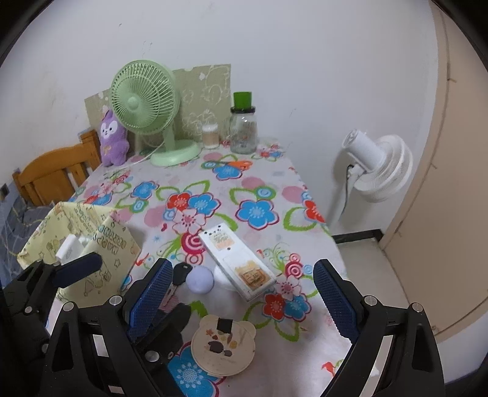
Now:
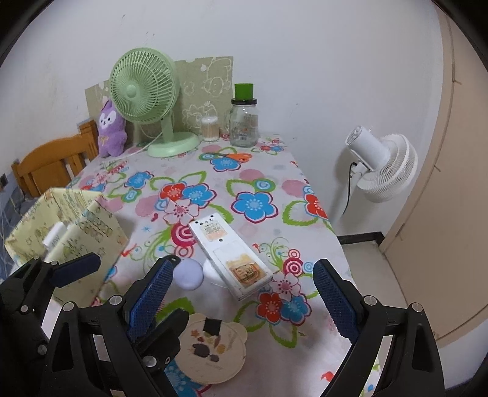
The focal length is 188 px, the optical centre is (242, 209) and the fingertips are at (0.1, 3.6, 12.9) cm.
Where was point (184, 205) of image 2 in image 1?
[191, 215]
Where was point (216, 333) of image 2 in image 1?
[228, 331]
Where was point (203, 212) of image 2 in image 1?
[210, 221]
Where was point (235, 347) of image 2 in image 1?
[246, 343]
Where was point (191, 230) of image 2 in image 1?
[200, 238]
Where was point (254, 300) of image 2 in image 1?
[261, 301]
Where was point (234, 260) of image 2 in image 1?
[242, 267]
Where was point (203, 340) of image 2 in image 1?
[217, 338]
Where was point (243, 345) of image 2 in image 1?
[253, 340]
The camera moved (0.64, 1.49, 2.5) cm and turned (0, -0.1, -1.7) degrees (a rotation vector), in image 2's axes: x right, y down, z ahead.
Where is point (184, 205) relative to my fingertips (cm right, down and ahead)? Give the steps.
Match in image 1: (191, 215)
Lens distortion: small
With the camera's turn undone = (191, 215) rotated by (0, 0.1, 1.7) degrees = (191, 213)
Shift in y = 213 - 205 = 8 px, too small to triangulate
Depth ~ 32.8 cm
Right of the camera ~ -10.4 cm
Down from the camera ~ -0.6 cm
From the fingertips = (right, down, depth) - fingertips = (-10.4, -0.6, 32.8) - (0.1, 3.6, 12.9) = (-10.5, -4.2, 19.9) cm
Between the fingers? no
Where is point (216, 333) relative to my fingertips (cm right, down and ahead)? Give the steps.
Match in image 1: (228, 331)
Lens distortion: too large to triangulate
Depth ~ 16.2 cm
Right of the camera ~ -2.7 cm
Down from the camera ~ 12.8 cm
From the fingertips = (right, down, depth) - fingertips = (-2.7, 12.8, 16.2) - (0.1, 3.6, 12.9) = (-2.8, 9.2, 3.3) cm
Between the fingers? no
